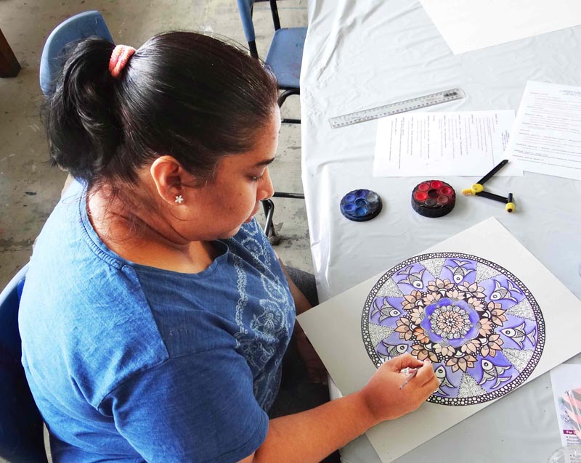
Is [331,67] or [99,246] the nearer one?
[99,246]

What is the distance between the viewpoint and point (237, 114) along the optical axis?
0.60m

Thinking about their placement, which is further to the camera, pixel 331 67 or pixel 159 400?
pixel 331 67

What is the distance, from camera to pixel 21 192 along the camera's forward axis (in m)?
2.28

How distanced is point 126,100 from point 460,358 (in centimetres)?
60

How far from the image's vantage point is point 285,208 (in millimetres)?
2096

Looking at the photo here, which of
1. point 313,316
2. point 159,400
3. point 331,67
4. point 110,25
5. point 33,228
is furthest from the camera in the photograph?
point 110,25

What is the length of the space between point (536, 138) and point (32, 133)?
2.32m

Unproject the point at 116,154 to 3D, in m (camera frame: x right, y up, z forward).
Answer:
(-0.21, 0.09, 0.61)

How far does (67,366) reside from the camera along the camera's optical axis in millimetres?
601

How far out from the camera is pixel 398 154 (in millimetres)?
1056

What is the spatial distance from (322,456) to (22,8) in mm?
3369

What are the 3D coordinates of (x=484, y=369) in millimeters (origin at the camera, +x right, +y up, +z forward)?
(295, -209, 760)

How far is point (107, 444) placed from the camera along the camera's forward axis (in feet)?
2.31

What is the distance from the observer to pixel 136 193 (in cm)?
64

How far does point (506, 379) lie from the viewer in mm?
748

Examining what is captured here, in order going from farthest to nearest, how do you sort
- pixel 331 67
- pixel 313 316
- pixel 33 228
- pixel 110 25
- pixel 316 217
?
pixel 110 25, pixel 33 228, pixel 331 67, pixel 316 217, pixel 313 316

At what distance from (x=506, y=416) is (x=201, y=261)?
1.63 ft

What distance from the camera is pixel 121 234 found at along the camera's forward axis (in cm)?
65

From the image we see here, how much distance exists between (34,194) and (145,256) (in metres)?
1.90

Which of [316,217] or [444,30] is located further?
[444,30]

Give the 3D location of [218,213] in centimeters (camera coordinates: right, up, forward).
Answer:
(-9, 2, 67)

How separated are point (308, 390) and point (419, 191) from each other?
1.47 feet
